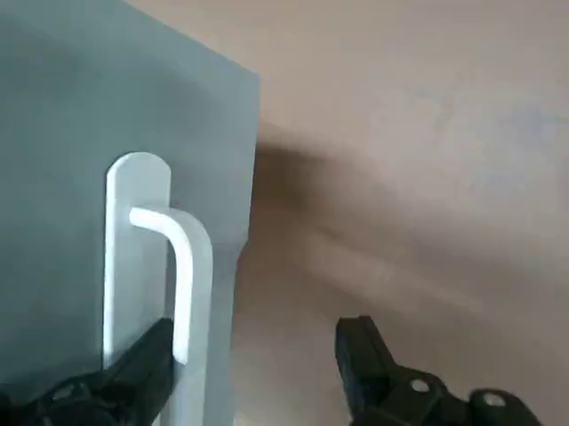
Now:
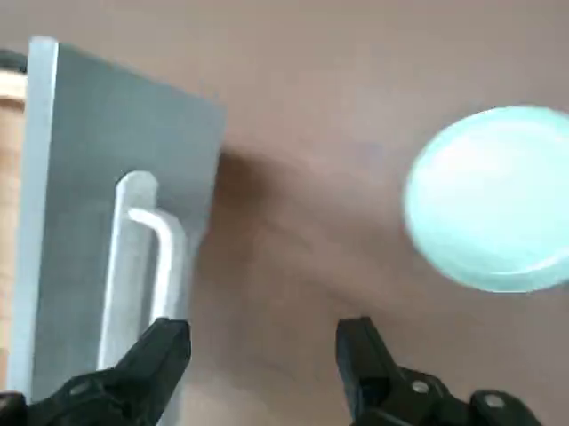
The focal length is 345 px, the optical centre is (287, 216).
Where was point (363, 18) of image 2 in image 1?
out of view
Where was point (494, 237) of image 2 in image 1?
out of view
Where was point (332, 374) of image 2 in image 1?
out of view
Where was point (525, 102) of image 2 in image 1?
out of view
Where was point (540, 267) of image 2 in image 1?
out of view
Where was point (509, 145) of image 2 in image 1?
out of view
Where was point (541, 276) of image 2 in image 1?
out of view
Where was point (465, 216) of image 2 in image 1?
out of view
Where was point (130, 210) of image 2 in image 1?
moved
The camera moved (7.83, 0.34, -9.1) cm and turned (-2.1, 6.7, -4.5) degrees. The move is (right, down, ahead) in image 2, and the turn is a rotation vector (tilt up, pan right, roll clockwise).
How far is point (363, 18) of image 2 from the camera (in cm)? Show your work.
Same point in image 1: out of view, so can't triangulate
Depth by eye: about 37.8 cm
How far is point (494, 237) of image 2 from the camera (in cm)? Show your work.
Same point in image 1: out of view, so can't triangulate
Depth by eye: about 35.6 cm
